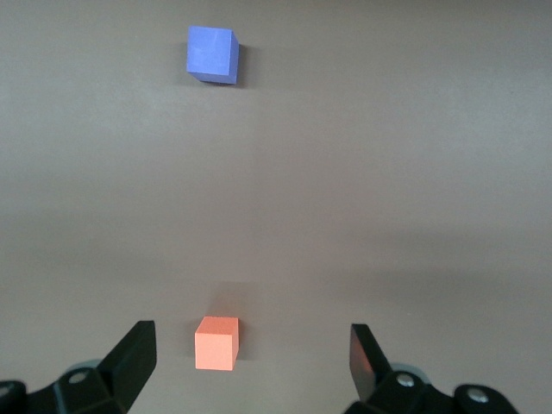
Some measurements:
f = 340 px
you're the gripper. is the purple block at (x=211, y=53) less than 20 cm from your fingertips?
no

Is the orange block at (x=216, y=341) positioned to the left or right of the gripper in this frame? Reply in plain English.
The orange block at (x=216, y=341) is positioned to the gripper's left.

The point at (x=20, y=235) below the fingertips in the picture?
No.

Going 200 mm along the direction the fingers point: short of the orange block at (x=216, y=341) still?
yes

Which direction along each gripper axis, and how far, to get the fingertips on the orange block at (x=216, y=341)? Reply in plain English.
The TCP reaches the orange block at (x=216, y=341) after a tool-frame translation of 8.4 cm to the left, 19.5 cm down and 34.8 cm forward.

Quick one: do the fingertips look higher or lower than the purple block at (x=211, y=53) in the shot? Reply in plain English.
In the shot, the fingertips appear lower than the purple block at (x=211, y=53).

